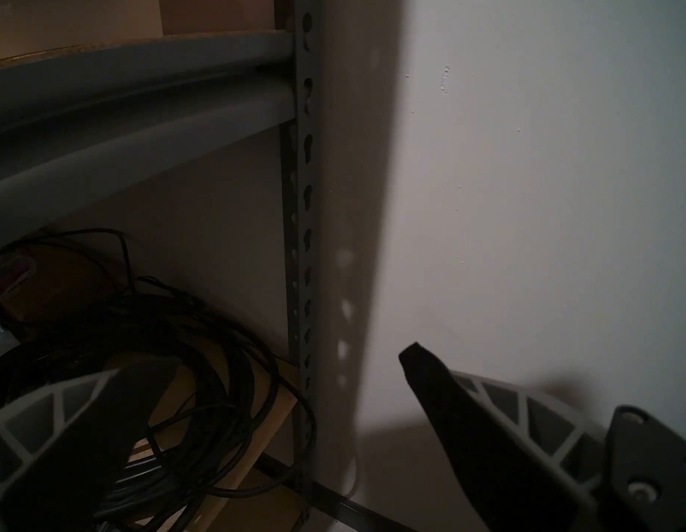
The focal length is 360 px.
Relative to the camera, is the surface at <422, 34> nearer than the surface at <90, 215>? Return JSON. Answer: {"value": true}
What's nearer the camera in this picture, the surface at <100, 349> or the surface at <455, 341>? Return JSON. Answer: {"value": "surface at <455, 341>"}
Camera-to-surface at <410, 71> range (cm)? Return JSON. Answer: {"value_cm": 23.9}
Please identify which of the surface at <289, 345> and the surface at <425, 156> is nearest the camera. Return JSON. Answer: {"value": "surface at <425, 156>"}
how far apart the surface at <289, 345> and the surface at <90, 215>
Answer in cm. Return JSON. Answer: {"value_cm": 39.3}
